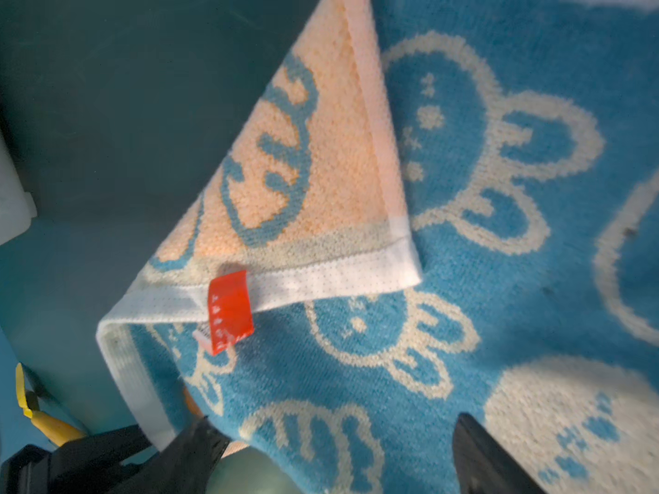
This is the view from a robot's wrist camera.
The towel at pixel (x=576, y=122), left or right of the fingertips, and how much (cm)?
right by 6.1
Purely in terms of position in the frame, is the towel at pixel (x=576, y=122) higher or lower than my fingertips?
higher
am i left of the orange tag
no
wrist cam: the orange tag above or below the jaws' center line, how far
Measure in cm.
up by 1.9
